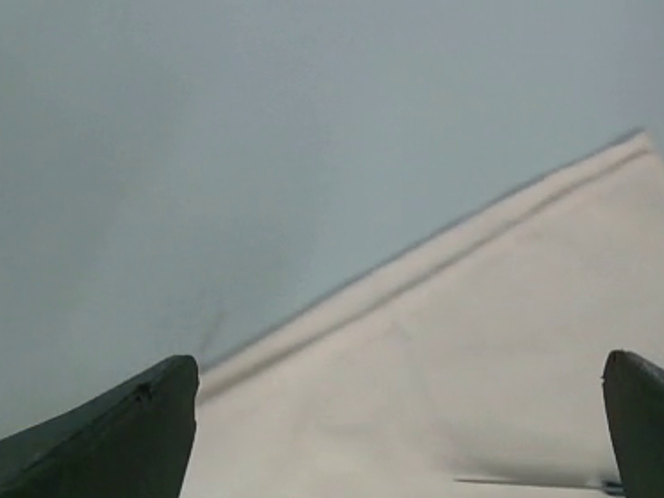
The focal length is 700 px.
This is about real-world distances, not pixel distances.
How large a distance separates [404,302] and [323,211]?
0.191 ft

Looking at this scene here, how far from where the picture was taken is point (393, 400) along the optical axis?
0.322m

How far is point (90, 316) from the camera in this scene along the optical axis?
26.8 centimetres

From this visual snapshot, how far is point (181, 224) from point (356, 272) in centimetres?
8.2

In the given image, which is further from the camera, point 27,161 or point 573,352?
point 573,352

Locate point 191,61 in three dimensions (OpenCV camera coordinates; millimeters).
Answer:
(-58, -78, 305)

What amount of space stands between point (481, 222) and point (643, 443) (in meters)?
0.253

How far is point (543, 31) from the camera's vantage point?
415 mm

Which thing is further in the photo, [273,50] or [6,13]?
[273,50]

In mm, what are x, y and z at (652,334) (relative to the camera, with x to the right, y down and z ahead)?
(202, 54, 418)

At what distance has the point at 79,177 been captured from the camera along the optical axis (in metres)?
0.276

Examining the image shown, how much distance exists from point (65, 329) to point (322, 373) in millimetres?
105

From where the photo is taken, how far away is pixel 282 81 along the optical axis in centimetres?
32.4

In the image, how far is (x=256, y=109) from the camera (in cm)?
31.5

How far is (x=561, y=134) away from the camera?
0.407 m

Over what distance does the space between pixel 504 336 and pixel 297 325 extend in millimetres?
121

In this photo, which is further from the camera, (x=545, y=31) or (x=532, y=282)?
(x=545, y=31)

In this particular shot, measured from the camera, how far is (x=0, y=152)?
264mm

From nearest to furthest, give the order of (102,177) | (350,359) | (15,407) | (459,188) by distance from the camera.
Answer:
(15,407), (102,177), (350,359), (459,188)

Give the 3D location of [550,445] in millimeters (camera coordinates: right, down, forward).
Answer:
(119, 107, 364)

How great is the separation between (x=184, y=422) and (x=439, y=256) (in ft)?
0.739

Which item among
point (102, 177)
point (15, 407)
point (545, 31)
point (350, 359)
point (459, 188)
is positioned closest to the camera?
point (15, 407)

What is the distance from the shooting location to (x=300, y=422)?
29.7 cm
